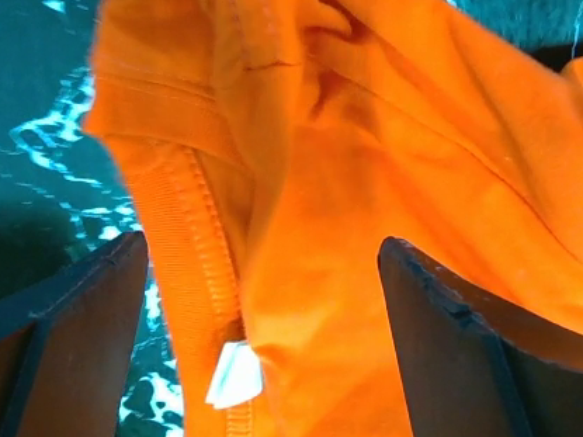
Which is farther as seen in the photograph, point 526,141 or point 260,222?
point 260,222

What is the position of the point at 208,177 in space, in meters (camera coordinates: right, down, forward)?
(-0.026, -0.013, 0.172)

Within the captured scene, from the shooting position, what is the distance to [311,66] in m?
0.150

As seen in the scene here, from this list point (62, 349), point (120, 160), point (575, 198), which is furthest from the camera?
point (120, 160)

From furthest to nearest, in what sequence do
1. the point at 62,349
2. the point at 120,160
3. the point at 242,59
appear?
1. the point at 120,160
2. the point at 242,59
3. the point at 62,349

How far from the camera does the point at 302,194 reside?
165 mm

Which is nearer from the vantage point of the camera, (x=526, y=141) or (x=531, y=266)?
(x=526, y=141)

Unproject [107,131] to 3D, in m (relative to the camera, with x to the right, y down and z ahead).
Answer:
(-0.055, -0.026, 0.159)

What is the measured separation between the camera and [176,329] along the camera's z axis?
0.631ft

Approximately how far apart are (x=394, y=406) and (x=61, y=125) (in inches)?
5.57

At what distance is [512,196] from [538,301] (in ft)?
0.124

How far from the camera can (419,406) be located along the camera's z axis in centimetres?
11.7

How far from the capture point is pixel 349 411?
0.190 metres

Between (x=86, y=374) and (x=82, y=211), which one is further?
(x=82, y=211)

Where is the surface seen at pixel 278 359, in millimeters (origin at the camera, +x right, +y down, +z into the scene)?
(-4, 47, 188)

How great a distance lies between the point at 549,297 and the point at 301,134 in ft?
0.307

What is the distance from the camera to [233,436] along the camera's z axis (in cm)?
22.0

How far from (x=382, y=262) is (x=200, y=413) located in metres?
0.104

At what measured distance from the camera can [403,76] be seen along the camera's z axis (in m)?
0.148

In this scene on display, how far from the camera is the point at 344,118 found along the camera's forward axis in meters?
0.159

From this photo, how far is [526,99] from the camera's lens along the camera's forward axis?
13.8 centimetres

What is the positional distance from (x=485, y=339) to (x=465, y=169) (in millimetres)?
88
